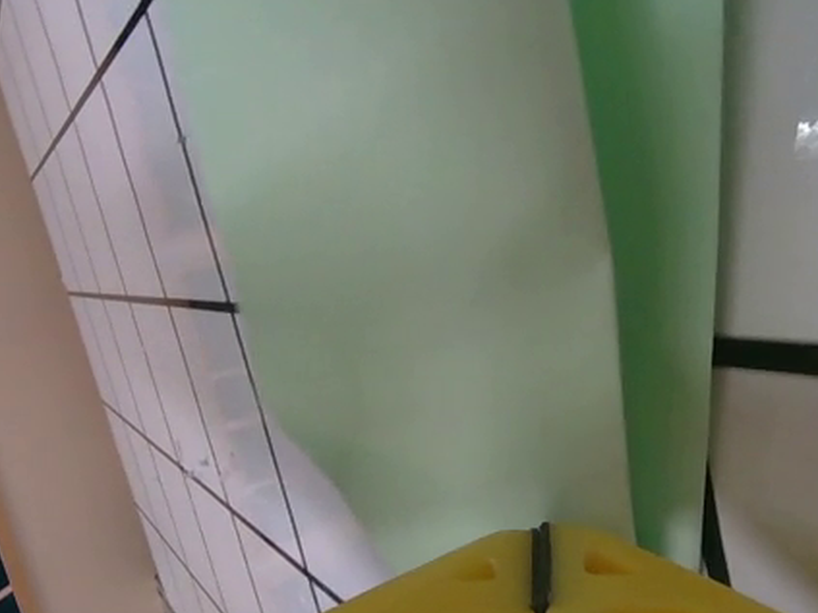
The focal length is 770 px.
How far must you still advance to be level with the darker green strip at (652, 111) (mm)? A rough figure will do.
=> 20mm
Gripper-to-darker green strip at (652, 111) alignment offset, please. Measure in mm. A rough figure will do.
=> right by 13mm; up by 52mm
